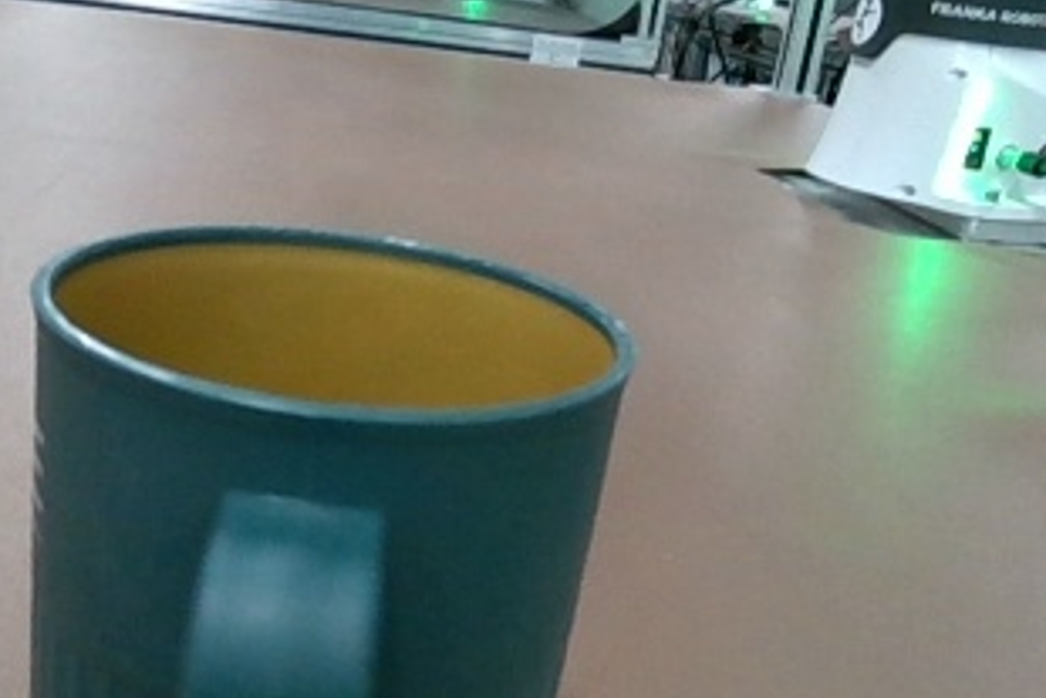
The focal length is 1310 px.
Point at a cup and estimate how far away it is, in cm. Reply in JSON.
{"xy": [325, 446], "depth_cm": 14.3}
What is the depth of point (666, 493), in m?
0.371
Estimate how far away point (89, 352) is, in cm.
15.2
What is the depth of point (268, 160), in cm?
77.9
